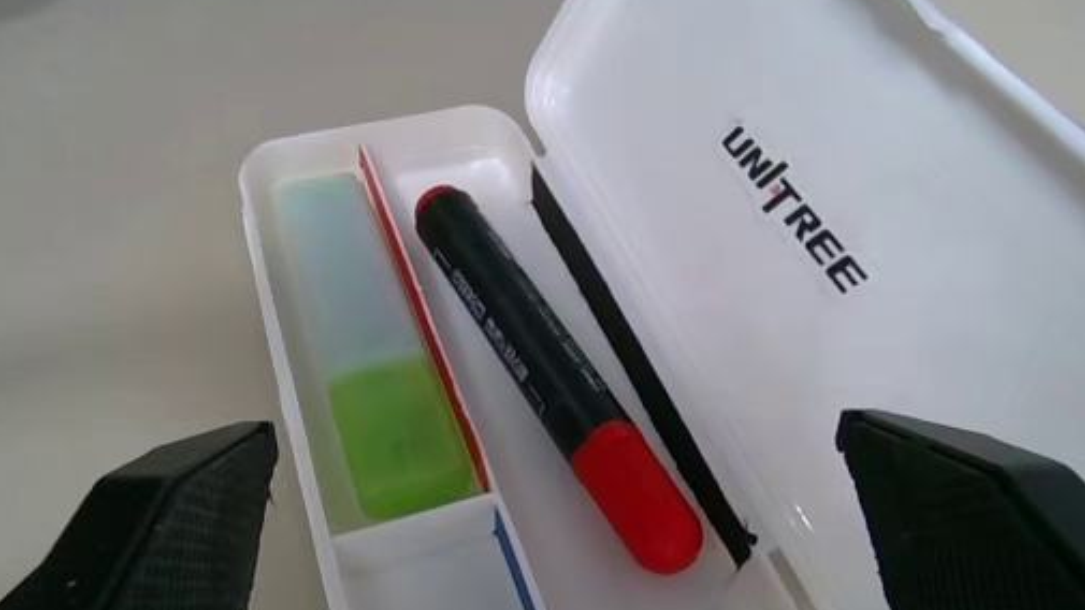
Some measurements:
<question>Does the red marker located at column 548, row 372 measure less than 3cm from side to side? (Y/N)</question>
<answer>Y</answer>
